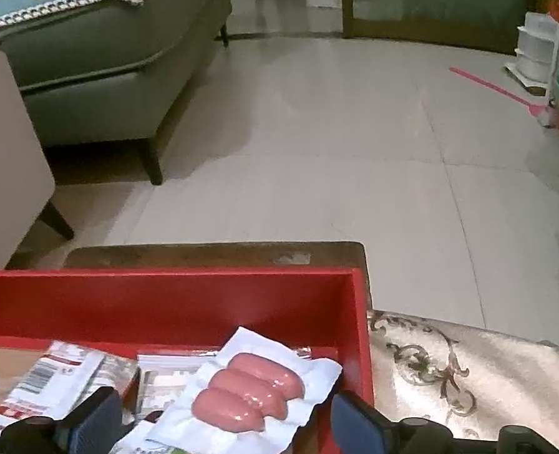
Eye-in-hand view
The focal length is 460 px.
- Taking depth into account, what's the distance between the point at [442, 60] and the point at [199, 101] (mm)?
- 807 mm
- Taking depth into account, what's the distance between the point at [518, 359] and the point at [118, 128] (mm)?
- 736 mm
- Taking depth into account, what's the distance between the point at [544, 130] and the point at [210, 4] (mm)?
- 910 mm
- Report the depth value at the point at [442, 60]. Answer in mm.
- 1410 mm
